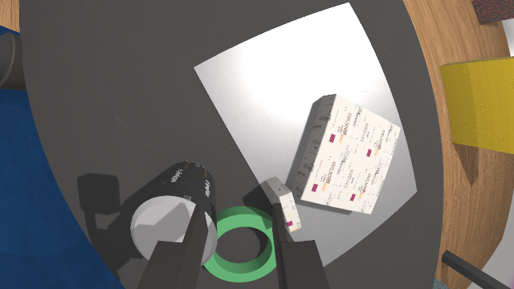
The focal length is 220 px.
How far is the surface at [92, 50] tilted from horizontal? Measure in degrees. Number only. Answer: 0
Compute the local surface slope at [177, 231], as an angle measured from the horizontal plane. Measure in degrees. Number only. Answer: 0
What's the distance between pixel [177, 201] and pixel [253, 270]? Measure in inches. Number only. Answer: 7
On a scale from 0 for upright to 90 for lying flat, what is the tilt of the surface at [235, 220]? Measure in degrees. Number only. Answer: 89
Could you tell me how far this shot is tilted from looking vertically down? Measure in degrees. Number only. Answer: 13
